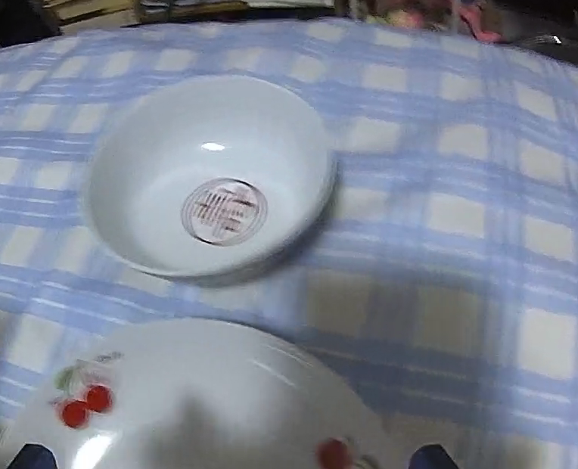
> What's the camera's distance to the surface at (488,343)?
Approximately 7.4 in
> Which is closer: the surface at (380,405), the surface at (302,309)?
The surface at (380,405)
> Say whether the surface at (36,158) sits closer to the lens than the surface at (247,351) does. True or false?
False
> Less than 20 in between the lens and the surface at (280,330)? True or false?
True
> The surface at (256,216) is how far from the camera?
Approximately 9.5 in
